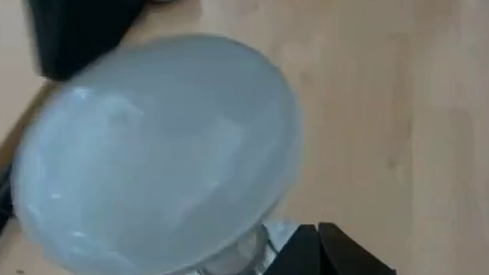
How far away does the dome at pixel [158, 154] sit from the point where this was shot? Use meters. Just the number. 0.127
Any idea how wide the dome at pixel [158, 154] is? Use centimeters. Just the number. 9.4
